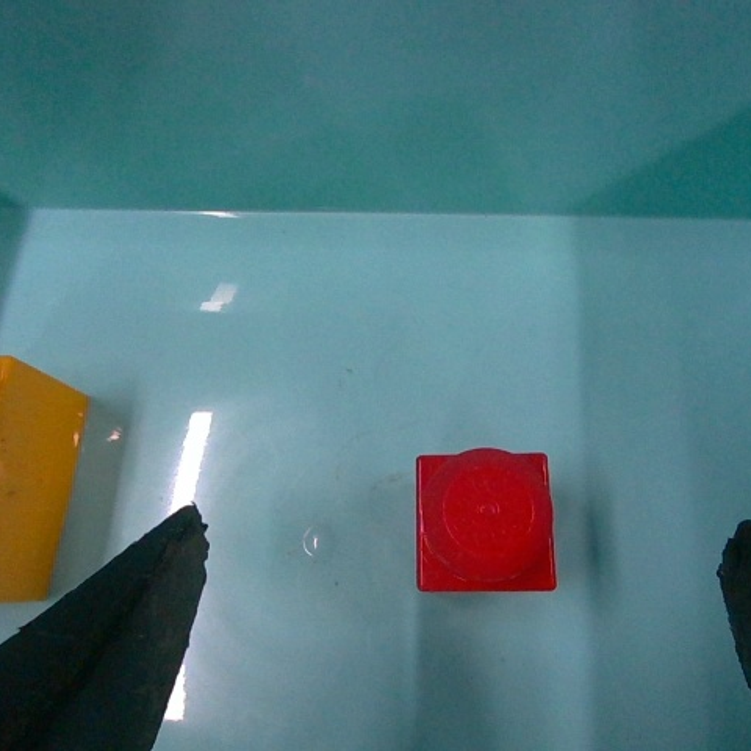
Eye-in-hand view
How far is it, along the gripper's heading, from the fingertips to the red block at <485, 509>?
24 mm
